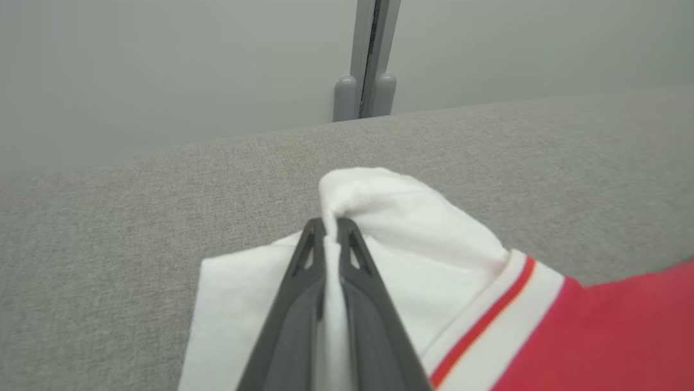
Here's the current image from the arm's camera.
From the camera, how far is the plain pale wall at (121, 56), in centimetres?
42.0cm
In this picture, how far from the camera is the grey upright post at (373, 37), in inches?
20.8in
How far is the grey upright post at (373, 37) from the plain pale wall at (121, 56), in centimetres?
38.0cm
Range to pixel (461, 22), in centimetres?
55.0cm
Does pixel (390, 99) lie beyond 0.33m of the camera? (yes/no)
Yes
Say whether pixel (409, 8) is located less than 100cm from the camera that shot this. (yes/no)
Yes
